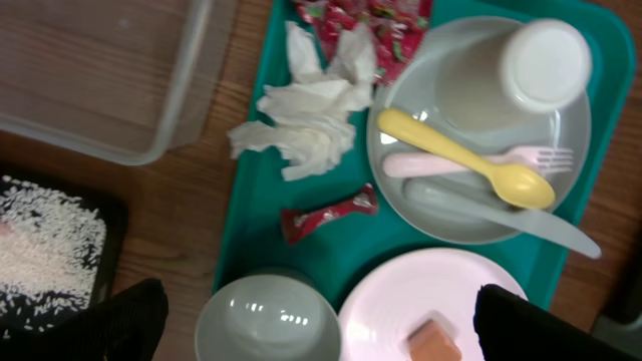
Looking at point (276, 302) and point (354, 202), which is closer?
point (354, 202)

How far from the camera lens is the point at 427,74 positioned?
274mm

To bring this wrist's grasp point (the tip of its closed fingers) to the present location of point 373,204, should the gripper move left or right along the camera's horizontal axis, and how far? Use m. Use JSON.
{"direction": "right", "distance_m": 0.045}

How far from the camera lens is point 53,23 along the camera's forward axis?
0.270 meters

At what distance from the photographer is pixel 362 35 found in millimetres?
232

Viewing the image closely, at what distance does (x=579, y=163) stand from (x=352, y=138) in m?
0.196

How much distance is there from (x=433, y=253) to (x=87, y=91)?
334 millimetres

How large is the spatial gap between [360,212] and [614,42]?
0.254m

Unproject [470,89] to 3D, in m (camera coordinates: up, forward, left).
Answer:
(0.066, 0.231, -0.107)

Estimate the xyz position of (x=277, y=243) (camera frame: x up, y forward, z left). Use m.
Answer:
(-0.056, 0.298, 0.040)

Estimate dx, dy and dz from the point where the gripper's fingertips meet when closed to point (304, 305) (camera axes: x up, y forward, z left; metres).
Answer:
(-0.082, 0.209, 0.015)

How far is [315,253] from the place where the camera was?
0.986 ft

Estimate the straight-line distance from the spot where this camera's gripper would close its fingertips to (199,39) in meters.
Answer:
0.159

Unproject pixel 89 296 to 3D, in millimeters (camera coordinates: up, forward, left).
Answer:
(-108, 303, 218)

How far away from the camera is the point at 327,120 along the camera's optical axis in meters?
0.233

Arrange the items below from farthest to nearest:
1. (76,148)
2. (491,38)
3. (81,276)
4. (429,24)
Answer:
1. (81,276)
2. (429,24)
3. (491,38)
4. (76,148)

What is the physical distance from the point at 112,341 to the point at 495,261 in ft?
1.039

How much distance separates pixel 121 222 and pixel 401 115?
263mm

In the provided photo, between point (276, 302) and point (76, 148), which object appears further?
point (276, 302)

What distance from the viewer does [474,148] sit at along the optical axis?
0.283 metres

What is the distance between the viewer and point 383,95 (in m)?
0.270

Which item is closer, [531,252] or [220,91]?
[220,91]

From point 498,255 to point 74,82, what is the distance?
410 mm

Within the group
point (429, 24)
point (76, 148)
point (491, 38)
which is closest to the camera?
point (76, 148)

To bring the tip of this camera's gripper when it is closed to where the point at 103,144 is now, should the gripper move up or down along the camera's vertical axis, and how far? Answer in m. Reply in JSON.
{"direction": "up", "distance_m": 0.056}

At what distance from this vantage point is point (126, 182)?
29.2 cm

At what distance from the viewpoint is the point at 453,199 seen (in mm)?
283
